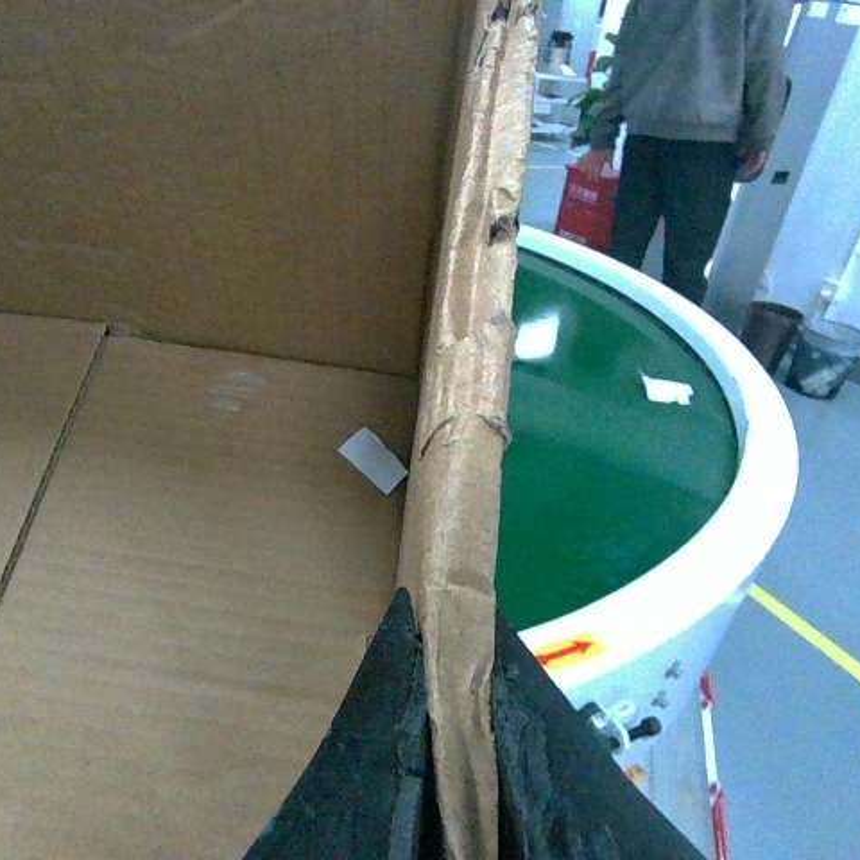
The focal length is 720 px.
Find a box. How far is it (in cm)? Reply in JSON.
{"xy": [129, 264], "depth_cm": 29.6}
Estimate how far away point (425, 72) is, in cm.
20.5
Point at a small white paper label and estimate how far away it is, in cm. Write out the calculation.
Position in the image: (364, 448)
Endpoints: (352, 438), (399, 485)
Apparent size = √((399 − 352)² + (485 − 438)²) = 66 px
Actual size ≈ 2.9 cm
Distance = focal length × actual size / apparent size = 720 × 2.9 / 66 = 31.6 cm
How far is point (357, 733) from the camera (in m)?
0.070
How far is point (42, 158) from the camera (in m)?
0.251
